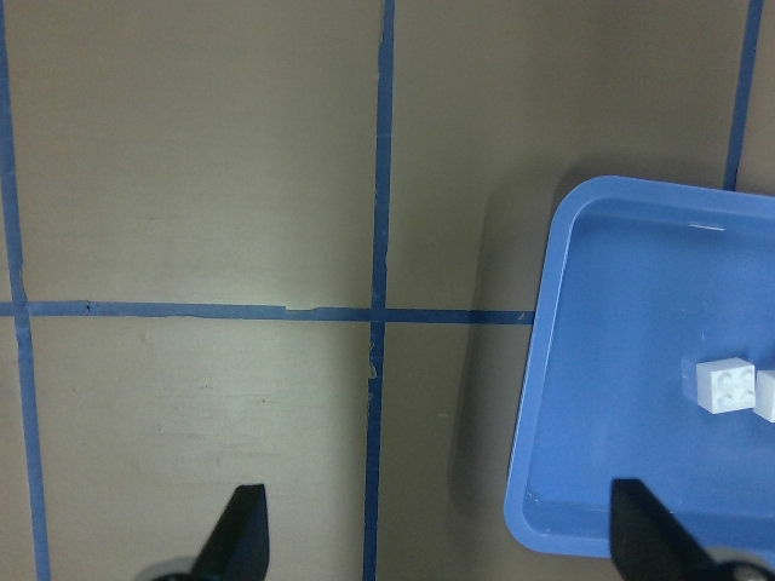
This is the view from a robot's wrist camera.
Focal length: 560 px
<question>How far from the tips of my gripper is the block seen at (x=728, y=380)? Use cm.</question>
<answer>32.3 cm</answer>
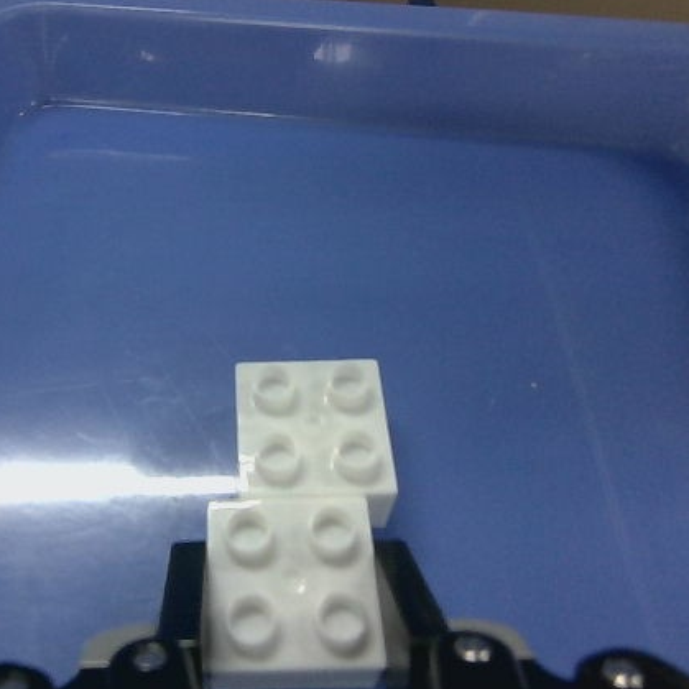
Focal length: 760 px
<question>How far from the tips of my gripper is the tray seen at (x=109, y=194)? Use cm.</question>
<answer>12.7 cm</answer>
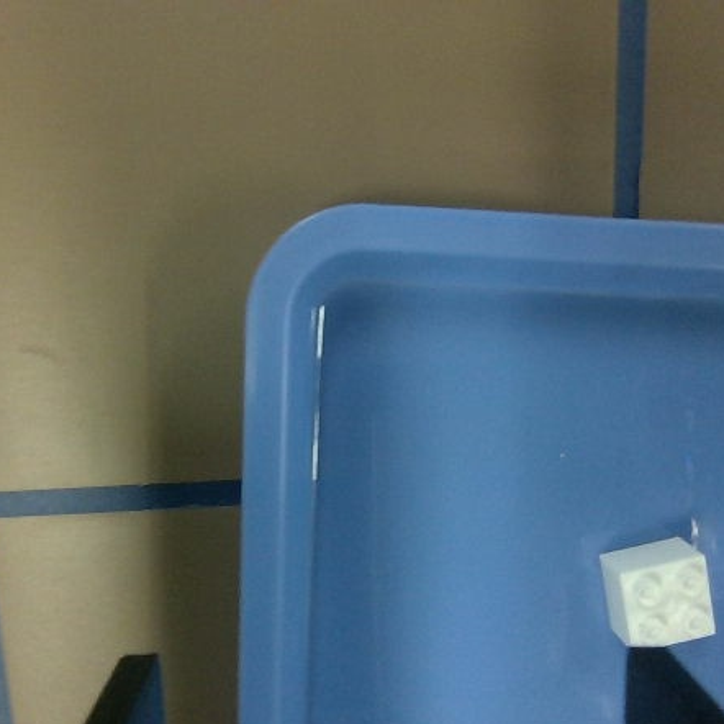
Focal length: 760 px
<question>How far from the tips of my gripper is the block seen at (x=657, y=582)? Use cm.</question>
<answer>15.6 cm</answer>
